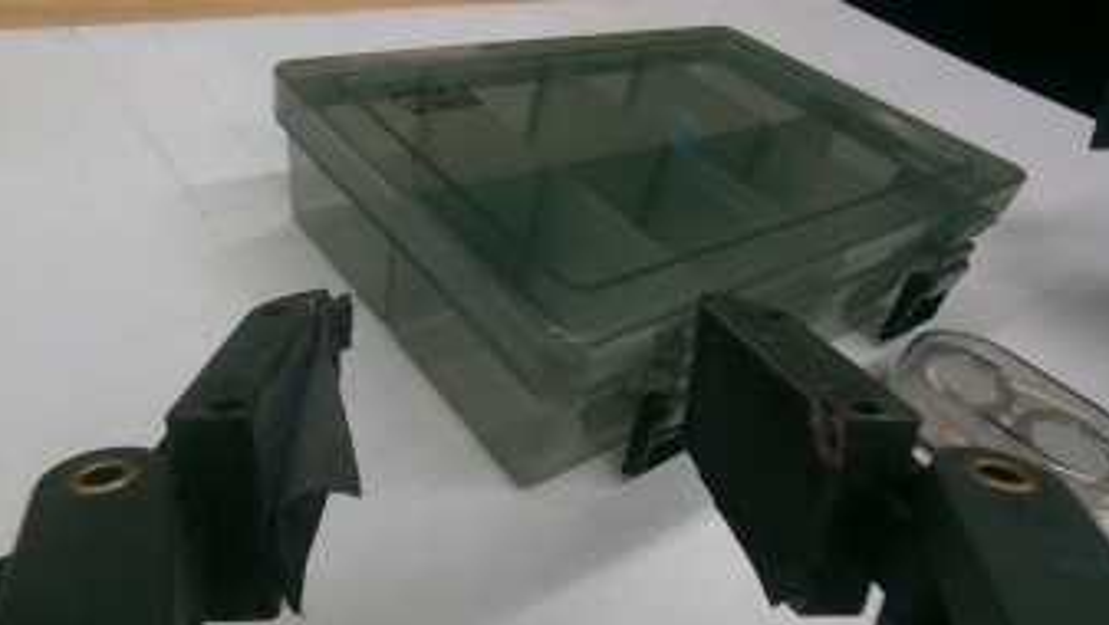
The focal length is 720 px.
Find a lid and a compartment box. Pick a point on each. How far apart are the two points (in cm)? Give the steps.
Lid: at (988, 399), depth ≈ 19.4 cm
Compartment box: at (547, 185), depth ≈ 18.2 cm
Gap across the image ≈ 13.3 cm
Depth gap = 19.4 - 18.2 = 1.2 cm
Total distance = sqrt(gap across the image^2 + depth gap^2) = sqrt(13.3^2 + 1.2^2) = 13.4 cm
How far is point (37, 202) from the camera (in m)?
0.21
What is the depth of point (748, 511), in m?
0.10
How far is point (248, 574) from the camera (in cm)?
8.1
